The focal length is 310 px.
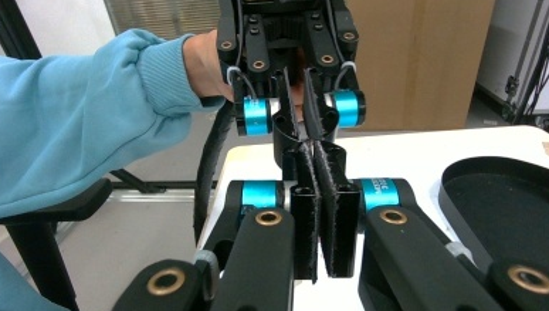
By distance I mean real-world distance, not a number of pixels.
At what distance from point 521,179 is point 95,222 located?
76.32 inches

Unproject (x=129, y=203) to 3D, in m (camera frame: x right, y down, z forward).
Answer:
(-0.873, 0.292, 1.870)

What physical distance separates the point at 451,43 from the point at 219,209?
176.3cm

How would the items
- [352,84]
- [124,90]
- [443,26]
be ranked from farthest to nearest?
[443,26] → [124,90] → [352,84]

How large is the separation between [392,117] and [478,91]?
782mm

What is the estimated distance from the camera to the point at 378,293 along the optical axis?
0.071m

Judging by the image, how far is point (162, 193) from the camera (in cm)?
192.0

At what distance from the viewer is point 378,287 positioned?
0.071 meters

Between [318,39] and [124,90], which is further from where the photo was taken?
[124,90]

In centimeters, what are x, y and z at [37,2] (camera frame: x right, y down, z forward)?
(-160.3, -103.8, 210.5)

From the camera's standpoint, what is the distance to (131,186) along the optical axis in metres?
1.951

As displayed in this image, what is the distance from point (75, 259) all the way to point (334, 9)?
1.792 m

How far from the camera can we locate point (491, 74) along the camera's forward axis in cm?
199.2

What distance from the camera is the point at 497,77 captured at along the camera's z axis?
1949 millimetres

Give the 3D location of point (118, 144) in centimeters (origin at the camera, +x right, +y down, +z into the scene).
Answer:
(-13.8, -1.0, 27.4)

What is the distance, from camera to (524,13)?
1668 mm

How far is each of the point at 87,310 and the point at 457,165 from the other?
1469 millimetres

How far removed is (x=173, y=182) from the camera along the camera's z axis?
1952 millimetres

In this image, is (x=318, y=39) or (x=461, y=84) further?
(x=461, y=84)

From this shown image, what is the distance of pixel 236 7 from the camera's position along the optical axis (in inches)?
7.05

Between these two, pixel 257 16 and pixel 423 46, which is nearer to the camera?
pixel 257 16

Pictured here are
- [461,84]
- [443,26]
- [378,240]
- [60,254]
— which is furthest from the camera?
[461,84]

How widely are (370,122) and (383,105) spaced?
13.4 centimetres
